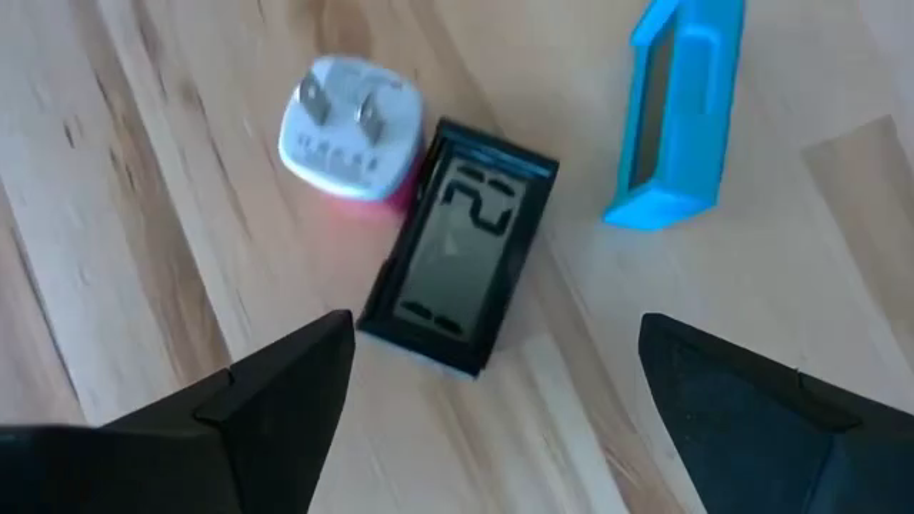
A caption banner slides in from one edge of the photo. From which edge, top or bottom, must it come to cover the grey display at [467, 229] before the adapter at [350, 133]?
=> bottom
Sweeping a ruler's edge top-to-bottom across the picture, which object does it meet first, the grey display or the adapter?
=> the adapter
